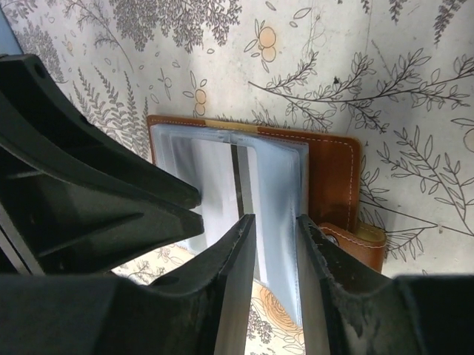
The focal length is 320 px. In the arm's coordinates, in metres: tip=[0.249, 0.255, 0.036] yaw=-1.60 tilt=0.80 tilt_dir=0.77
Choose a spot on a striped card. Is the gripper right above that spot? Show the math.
Striped card: pixel (219, 178)
Where the gripper would land: (292, 209)
Gap right in the image ≈ -0.058 m
Gap up in the image ≈ 0.002 m
Image right, in the arm's axes = (cos(yaw), sin(yaw)) = (cos(-1.60), sin(-1.60)) = (-0.029, -1.000)
Image up, in the arm's axes = (-sin(yaw), cos(yaw)) = (1.000, -0.029)
Move = gap right · image right + gap up · image up = -0.058 · (-0.029, -1.000) + 0.002 · (1.000, -0.029) = (0.004, 0.058) m
New position = tip + move = (0.249, 0.255) + (0.004, 0.058) = (0.253, 0.313) m
Distance to move = √(0.004² + 0.058²) = 0.058 m
Lined up (within 0.02 m)? 0.058 ≥ 0.02, so no
